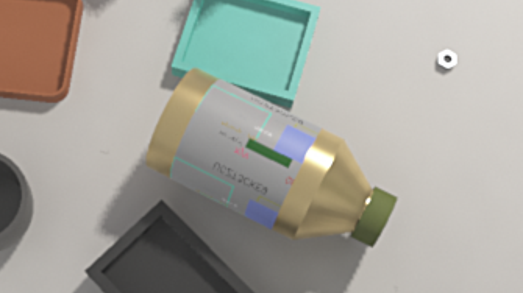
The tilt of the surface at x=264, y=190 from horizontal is 42°.
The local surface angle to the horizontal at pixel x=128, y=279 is 0°.
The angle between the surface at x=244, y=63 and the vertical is 90°.
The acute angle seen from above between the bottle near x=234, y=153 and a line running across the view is 27°.
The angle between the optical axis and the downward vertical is 19°.
